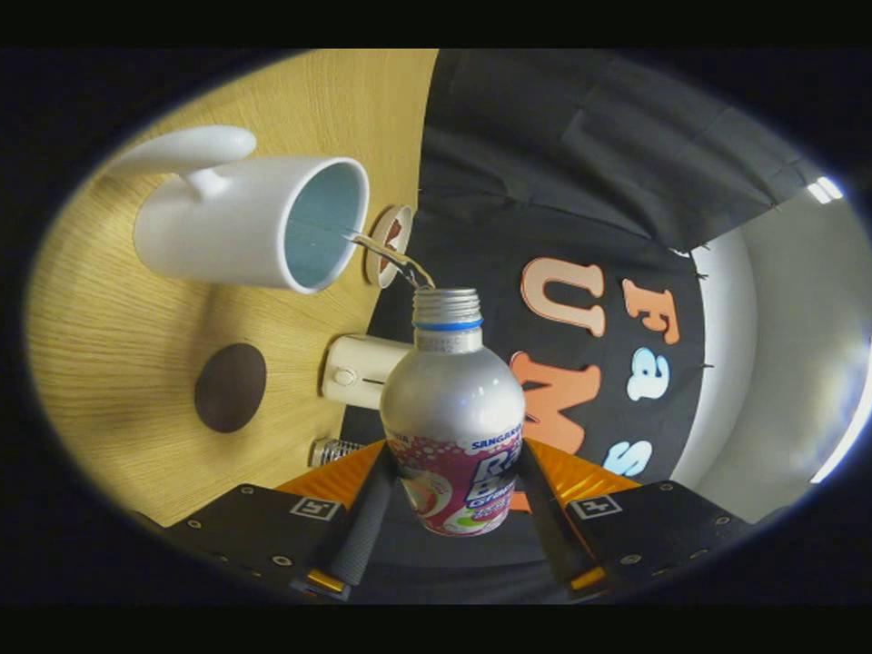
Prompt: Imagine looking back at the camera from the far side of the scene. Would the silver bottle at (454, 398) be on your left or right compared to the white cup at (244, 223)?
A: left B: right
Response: A

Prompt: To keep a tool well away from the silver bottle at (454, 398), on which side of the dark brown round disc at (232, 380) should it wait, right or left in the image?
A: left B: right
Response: A

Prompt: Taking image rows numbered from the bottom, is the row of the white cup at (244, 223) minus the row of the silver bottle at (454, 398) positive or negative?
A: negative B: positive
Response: B

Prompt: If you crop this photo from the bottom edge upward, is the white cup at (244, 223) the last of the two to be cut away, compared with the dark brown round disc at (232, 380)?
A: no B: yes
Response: B

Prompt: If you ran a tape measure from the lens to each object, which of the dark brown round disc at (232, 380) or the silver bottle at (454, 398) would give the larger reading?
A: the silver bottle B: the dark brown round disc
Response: B

